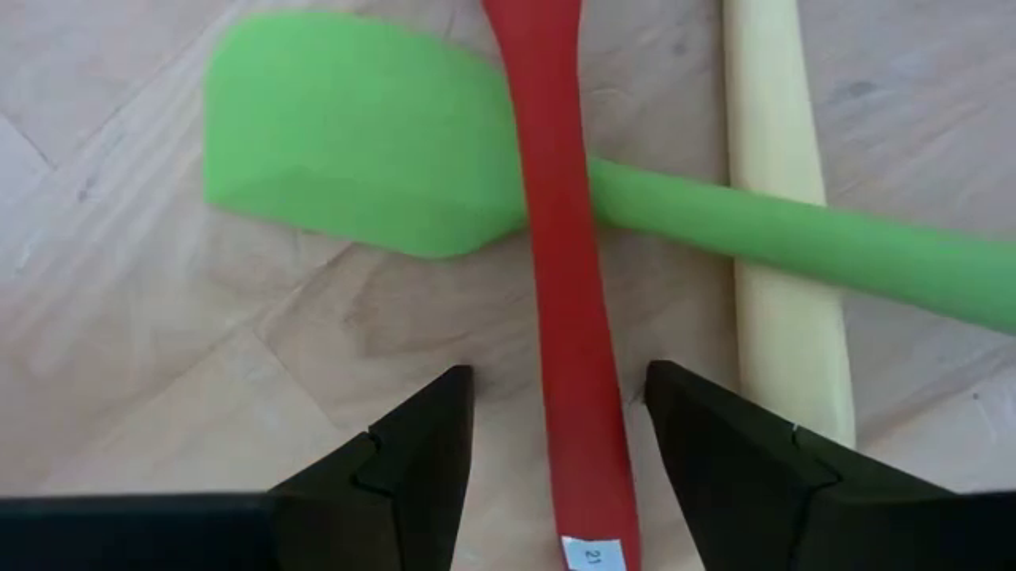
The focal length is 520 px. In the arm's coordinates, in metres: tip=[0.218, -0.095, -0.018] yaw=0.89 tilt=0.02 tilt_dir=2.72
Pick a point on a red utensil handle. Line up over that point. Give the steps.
Red utensil handle: pixel (567, 302)
Going straight down, the gripper lands at: (559, 381)
Offset right in the image ≈ 0.000 m
Offset up in the image ≈ 0.023 m
Image right, in the arm's axes = (cos(yaw), sin(yaw)) = (cos(0.89), sin(0.89)) = (0.629, 0.777)
Image up, in the arm's axes = (-sin(yaw), cos(yaw)) = (-0.777, 0.629)
Move = offset right × image right + offset up × image up = 0.000 × (0.629, 0.777) + 0.023 × (-0.777, 0.629) = (-0.018, 0.014) m
New position = tip + move = (0.218, -0.095) + (-0.018, 0.014) = (0.200, -0.081) m
Length of the move = √((-0.018)² + 0.014²) = 0.023 m
Lined up before moving (within 0.02 m)? 0.023 ≥ 0.02, so no
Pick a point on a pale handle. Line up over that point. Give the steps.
Pale handle: pixel (796, 346)
Going straight down, the gripper lands at: (559, 381)
Offset right in the image ≈ 0.037 m
Offset up in the image ≈ 0.017 m
Image right, in the arm's axes = (cos(yaw), sin(yaw)) = (cos(0.89), sin(0.89)) = (0.629, 0.777)
Image up, in the arm's axes = (-sin(yaw), cos(yaw)) = (-0.777, 0.629)
Move = offset right × image right + offset up × image up = 0.037 × (0.629, 0.777) + 0.017 × (-0.777, 0.629) = (0.010, 0.039) m
New position = tip + move = (0.218, -0.095) + (0.010, 0.039) = (0.228, -0.056) m
Length of the move = √(0.010² + 0.039²) = 0.040 m
Lined up before moving (within 0.02 m)? 0.040 ≥ 0.02, so no
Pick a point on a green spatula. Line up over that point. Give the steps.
Green spatula: pixel (365, 143)
Going straight down, the gripper lands at: (559, 381)
Offset right in the image ≈ -0.035 m
Offset up in the image ≈ 0.049 m
Image right, in the arm's axes = (cos(yaw), sin(yaw)) = (cos(0.89), sin(0.89)) = (0.629, 0.777)
Image up, in the arm's axes = (-sin(yaw), cos(yaw)) = (-0.777, 0.629)
Move = offset right × image right + offset up × image up = -0.035 × (0.629, 0.777) + 0.049 × (-0.777, 0.629) = (-0.060, 0.004) m
New position = tip + move = (0.218, -0.095) + (-0.060, 0.004) = (0.158, -0.091) m
Length of the move = √((-0.060)² + 0.004²) = 0.060 m
Lined up before moving (within 0.02 m)? 0.060 ≥ 0.02, so no
